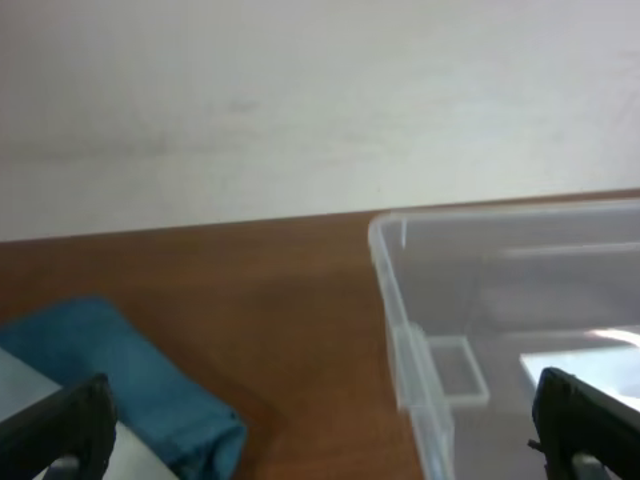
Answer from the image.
Of the two, pixel (292, 324) and pixel (15, 215), which is closest to the camera?
Pixel (292, 324)
Of the two, pixel (102, 302) and pixel (19, 59), which is closest to the camera?
Pixel (102, 302)
Of the two, pixel (572, 280) and pixel (396, 168), which is closest to the camera?
Pixel (572, 280)
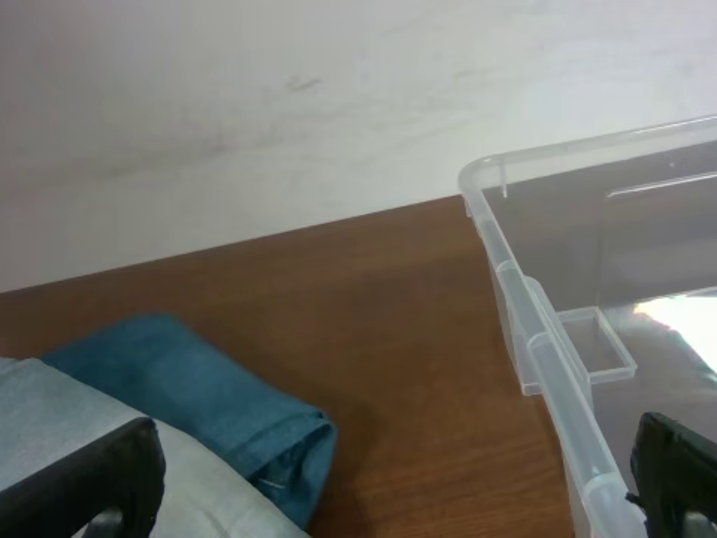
Of the two, pixel (295, 417) and pixel (96, 65), which is closest to the camera?
Pixel (295, 417)
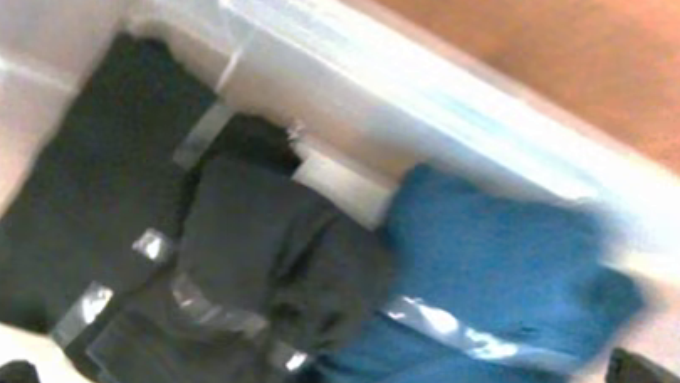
Of the two, pixel (543, 34) and pixel (492, 230), which is closest to the camera?
Pixel (492, 230)
